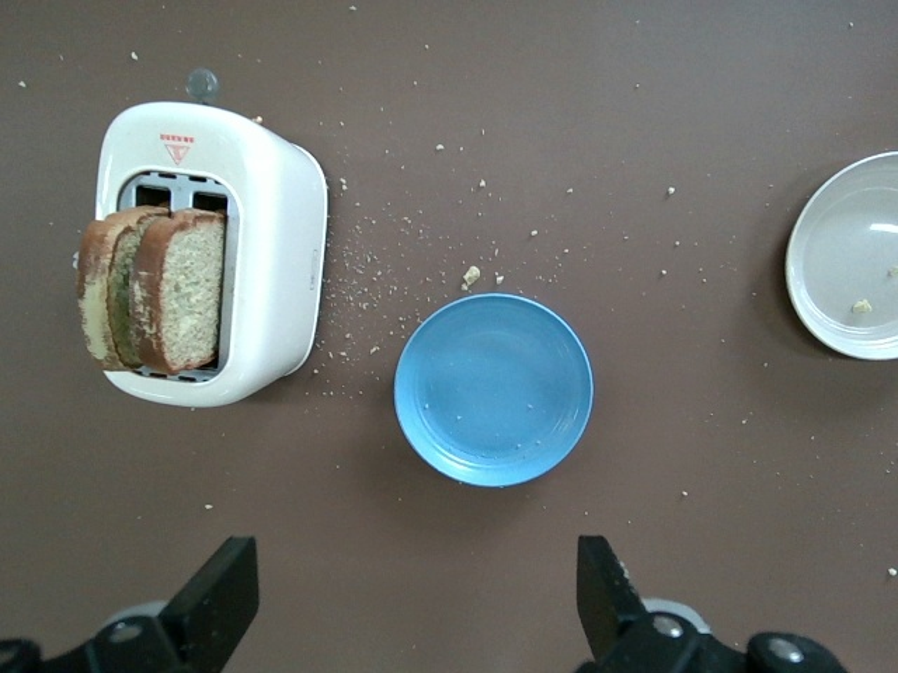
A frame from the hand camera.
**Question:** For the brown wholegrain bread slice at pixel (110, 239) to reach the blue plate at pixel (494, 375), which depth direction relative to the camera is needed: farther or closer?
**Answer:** Farther.

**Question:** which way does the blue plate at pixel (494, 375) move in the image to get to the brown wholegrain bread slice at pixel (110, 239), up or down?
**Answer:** Up.

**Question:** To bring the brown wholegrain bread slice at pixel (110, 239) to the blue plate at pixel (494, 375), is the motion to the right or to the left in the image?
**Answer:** Right.

